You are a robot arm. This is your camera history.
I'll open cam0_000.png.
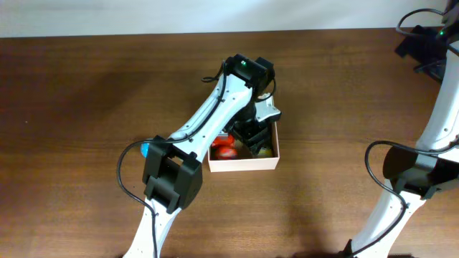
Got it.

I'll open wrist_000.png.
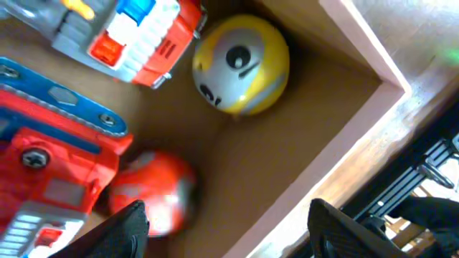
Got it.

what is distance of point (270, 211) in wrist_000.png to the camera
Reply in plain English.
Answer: Estimated at 12.5 centimetres.
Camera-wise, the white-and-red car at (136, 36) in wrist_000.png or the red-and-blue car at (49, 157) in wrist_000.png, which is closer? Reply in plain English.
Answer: It looks like the white-and-red car is nearer.
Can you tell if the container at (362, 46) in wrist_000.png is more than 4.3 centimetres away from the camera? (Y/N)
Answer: Y.
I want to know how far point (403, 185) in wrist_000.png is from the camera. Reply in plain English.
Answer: Maybe 31.5 centimetres.
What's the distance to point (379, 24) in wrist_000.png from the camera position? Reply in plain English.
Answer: 19.5 centimetres or so.
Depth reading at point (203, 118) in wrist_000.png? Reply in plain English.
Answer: Roughly 18.9 centimetres from the viewpoint.
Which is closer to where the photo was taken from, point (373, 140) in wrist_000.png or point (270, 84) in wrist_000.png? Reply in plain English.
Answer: Point (270, 84) in wrist_000.png is nearer the lens.
